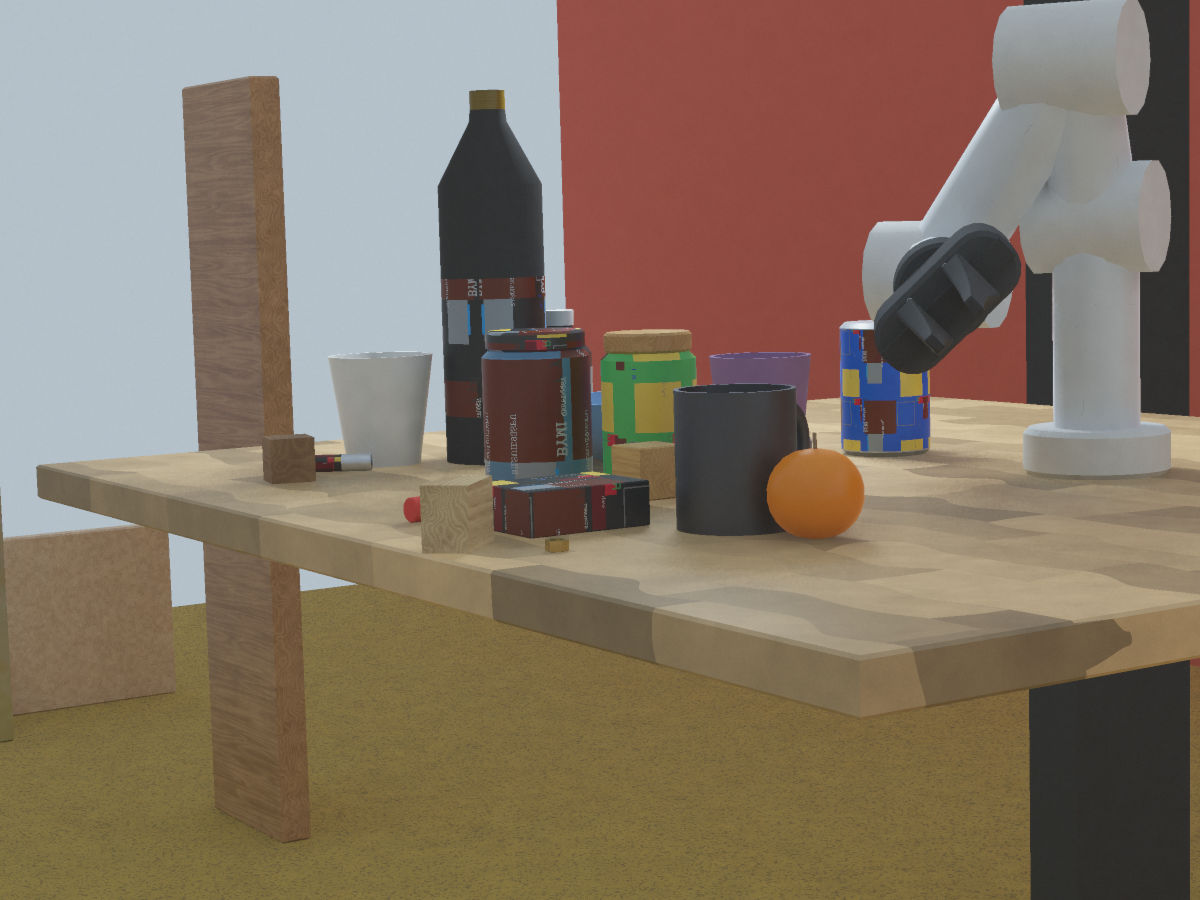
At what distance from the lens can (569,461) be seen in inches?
66.05

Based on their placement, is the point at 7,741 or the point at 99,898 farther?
the point at 7,741

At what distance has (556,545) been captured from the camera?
4.414 feet

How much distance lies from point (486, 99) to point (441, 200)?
0.092m

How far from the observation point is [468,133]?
1.848m

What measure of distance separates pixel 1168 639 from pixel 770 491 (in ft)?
1.044

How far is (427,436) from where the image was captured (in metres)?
2.118

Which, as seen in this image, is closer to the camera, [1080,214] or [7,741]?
[1080,214]

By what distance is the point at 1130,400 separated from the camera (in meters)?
1.649

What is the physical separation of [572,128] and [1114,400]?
17.815 ft

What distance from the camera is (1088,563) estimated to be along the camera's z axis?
124.7cm

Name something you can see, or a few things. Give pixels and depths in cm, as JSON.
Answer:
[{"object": "block", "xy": [456, 514], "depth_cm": 134.9}, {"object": "box", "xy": [569, 504], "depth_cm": 142.0}]

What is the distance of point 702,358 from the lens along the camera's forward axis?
651.4 cm

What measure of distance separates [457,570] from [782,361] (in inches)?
12.76

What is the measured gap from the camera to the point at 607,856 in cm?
369.3

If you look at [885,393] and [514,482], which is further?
[885,393]

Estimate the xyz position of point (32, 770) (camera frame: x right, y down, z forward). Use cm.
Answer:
(-112.7, 63.6, 440.2)

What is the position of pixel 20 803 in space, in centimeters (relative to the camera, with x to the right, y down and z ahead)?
(-108.4, 66.1, 414.7)
